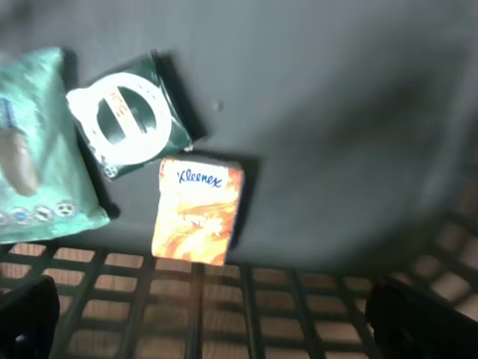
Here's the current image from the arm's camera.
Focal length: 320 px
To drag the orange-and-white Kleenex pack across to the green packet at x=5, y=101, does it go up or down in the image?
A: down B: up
B: up
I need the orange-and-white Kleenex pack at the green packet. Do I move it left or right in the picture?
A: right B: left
B: left
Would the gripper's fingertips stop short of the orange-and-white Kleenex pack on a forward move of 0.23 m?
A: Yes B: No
B: No
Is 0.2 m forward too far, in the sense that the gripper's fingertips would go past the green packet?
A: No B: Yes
B: Yes
